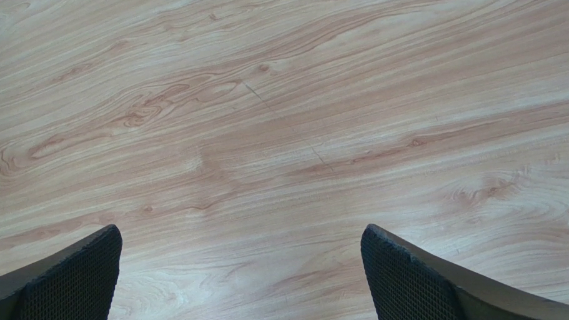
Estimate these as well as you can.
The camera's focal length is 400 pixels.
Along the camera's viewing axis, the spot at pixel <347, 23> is 15.5 inches out.
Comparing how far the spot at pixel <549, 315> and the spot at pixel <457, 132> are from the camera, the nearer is the spot at pixel <549, 315>.
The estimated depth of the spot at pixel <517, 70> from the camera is 14.1 inches.
